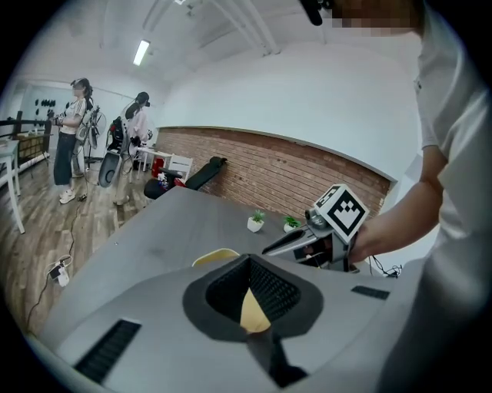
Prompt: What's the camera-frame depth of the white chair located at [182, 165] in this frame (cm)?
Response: Roughly 171.6 centimeters

